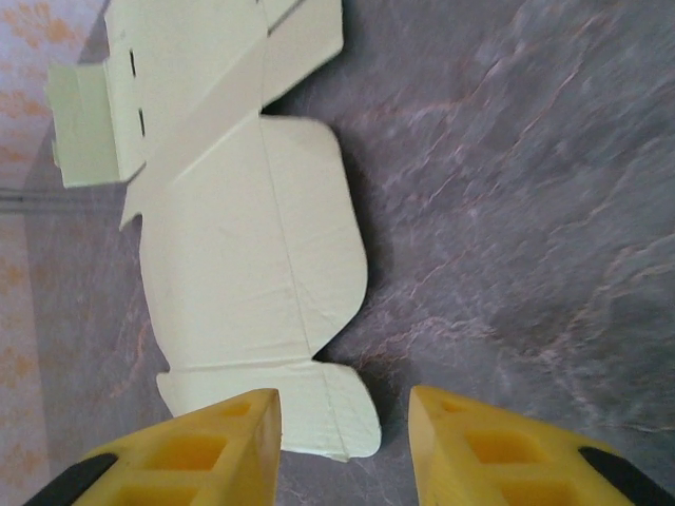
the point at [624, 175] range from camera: 9.0 centimeters
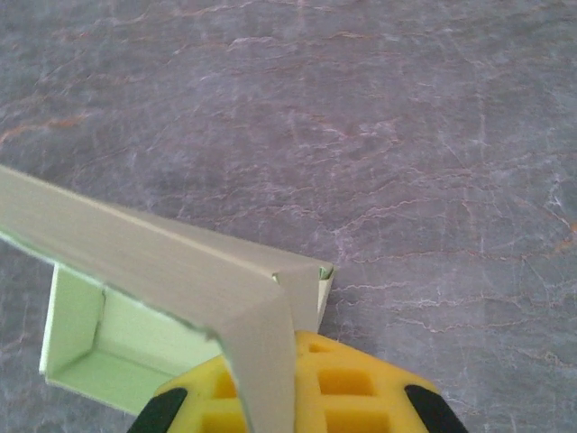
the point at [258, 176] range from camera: 26.0 centimeters
